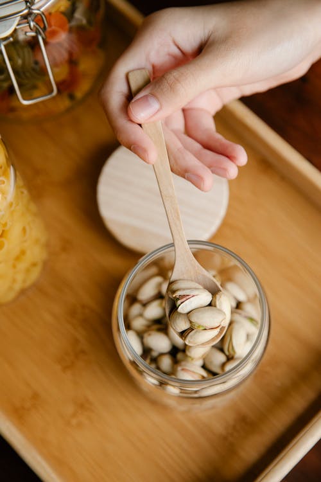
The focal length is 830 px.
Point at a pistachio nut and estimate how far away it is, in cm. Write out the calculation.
Pixel: (191, 299)
Edges: (175, 301), (211, 295)
Apparent span = sqrt((211 - 175)^2 + (301 - 295)^2) = 36 px
True span: about 2.0 cm
Depth = focal length * true span / apparent span = 830 * 2.0 / 36 = 46.1 cm
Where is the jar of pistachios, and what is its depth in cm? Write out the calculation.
Pixel: (190, 327)
Edges: (161, 401), (224, 249)
Apparent span = sqrt((224 - 161)^2 + (401 - 249)^2) = 165 px
True span: about 9.6 cm
Depth = focal length * true span / apparent span = 830 * 9.6 / 165 = 48.3 cm
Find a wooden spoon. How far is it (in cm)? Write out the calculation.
Pixel: (170, 204)
Edges: (137, 71), (210, 292)
Apparent span = sqrt((210 - 137)^2 + (292 - 71)^2) = 233 px
True span: about 13.3 cm
Depth = focal length * true span / apparent span = 830 * 13.3 / 233 = 47.4 cm
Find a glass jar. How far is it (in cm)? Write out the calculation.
Pixel: (172, 383)
Edges: (185, 408), (194, 241)
Apparent span = sqrt((194 - 185)^2 + (408 - 241)^2) = 167 px
True span: about 9.5 cm
Depth = focal length * true span / apparent span = 830 * 9.5 / 167 = 47.2 cm
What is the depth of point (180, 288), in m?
0.46
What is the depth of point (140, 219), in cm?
54.3
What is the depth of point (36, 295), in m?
0.54
